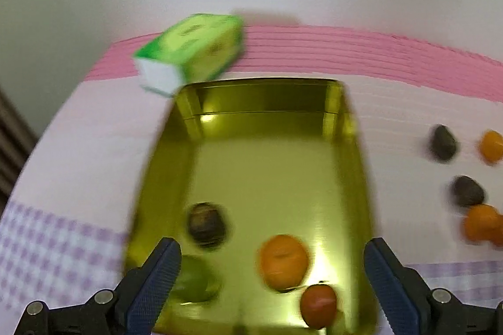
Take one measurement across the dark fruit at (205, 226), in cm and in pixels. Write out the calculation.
Physical size ≈ 3.3 cm
Endpoints: (186, 228), (226, 224)
Size in the image = √((226 - 186)² + (228 - 224)²) = 40 px
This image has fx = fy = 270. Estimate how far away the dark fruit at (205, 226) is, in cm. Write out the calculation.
Depth = focal length · physical size / size in the image = 270 · 3.3 / 40 = 22.3 cm
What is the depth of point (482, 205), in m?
0.189
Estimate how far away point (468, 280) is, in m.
0.181
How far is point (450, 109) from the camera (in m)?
0.302
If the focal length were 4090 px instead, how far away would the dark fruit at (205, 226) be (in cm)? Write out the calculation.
Depth = focal length · physical size / size in the image = 4090 · 3.3 / 40 = 337.4 cm
